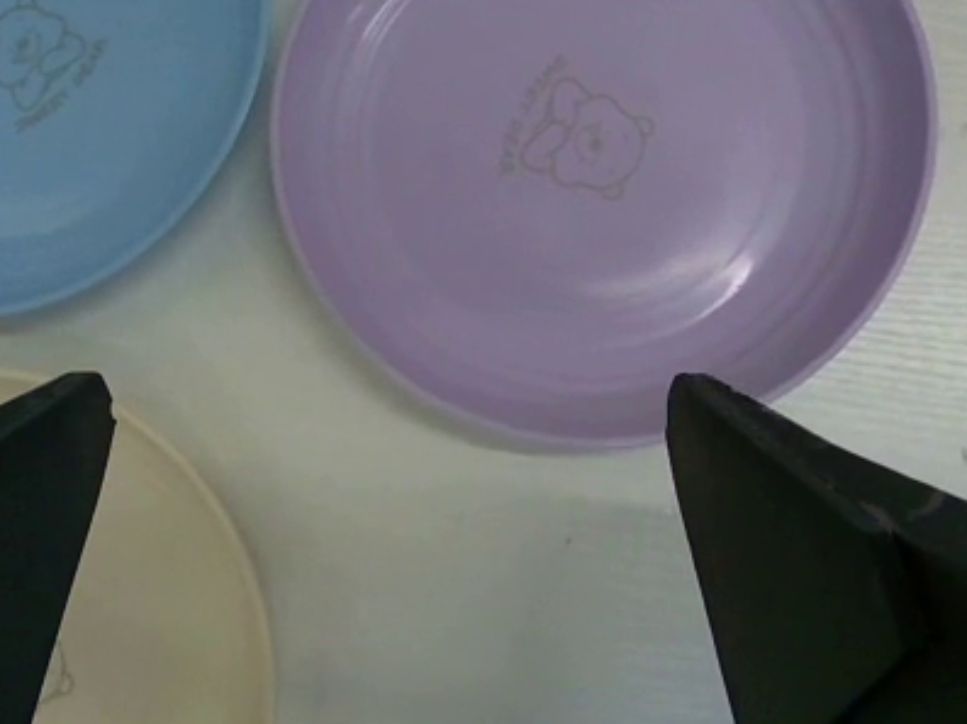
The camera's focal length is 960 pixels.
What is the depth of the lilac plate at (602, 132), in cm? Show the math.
Actual size ≈ 19.8 cm
Edge pixels: (293, 245), (910, 11)
Apparent size = √((910 - 293)² + (245 - 11)²) = 660 px
Distance from the camera = focal length · actual size / apparent size = 960 · 19.8 / 660 = 28.8 cm
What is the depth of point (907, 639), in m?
0.076
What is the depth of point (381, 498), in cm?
30.5
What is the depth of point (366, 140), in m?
0.315
